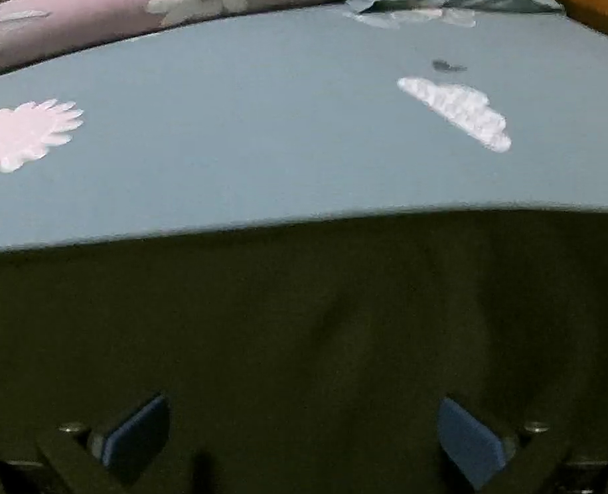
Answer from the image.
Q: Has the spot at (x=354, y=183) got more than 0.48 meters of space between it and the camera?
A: nope
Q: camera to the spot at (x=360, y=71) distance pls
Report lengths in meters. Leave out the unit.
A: 0.475
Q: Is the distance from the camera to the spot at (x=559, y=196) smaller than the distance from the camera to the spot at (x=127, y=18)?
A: yep
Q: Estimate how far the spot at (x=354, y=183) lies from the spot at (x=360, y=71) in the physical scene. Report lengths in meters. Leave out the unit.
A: 0.207
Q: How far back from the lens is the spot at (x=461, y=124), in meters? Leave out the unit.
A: 0.391
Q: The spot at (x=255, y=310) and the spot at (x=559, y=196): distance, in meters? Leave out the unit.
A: 0.232
